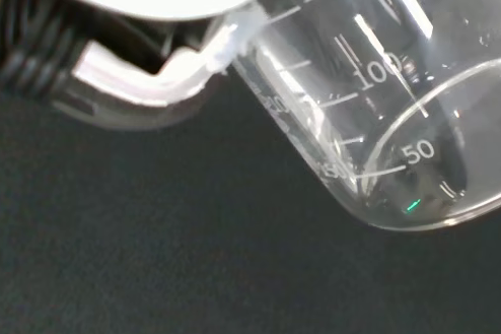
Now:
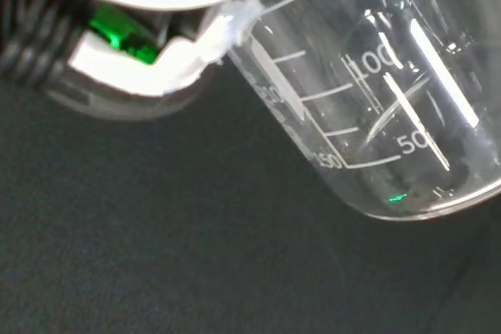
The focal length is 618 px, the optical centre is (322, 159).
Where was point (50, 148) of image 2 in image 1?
[66, 185]
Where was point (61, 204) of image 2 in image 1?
[79, 244]
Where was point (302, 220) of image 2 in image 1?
[342, 260]
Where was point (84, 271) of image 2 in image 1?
[105, 318]
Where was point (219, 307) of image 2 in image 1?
out of view
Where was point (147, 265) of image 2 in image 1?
[172, 311]
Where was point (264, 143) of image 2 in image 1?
[293, 175]
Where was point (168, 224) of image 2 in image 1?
[194, 265]
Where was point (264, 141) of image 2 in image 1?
[293, 173]
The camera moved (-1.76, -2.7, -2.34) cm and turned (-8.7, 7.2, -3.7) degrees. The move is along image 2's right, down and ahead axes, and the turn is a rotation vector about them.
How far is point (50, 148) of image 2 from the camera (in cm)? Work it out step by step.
Same point in image 1: (66, 185)
Lens distortion: small
With the camera's turn undone = (66, 185) rotated by (8.7, -7.2, 3.7) degrees = (-31, 69)
Shift in x = -31 − 50 = -81 px
Pixels from centre = -31 − 322 = -353 px
Depth = (focal length × move right − pixels from centre × move ahead) / shift = (618 × (-1.76) − (-353) × (-2.34)) / (-81) = (-1087.68 − 826.02) / (-81) = -1913.7 / (-81) = 23.6 cm
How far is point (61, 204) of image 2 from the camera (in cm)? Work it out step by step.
Same point in image 1: (79, 244)
Lens distortion: small
With the camera's turn undone = (79, 244) rotated by (8.7, -7.2, 3.7) degrees = (-16, 133)
Shift in x = -16 − 61 = -77 px
Pixels from centre = -16 − 322 = -338 px
Depth = (focal length × move right − pixels from centre × move ahead) / shift = (618 × (-1.76) − (-338) × (-2.34)) / (-77) = (-1087.68 − 790.92) / (-77) = -1878.6 / (-77) = 24.4 cm
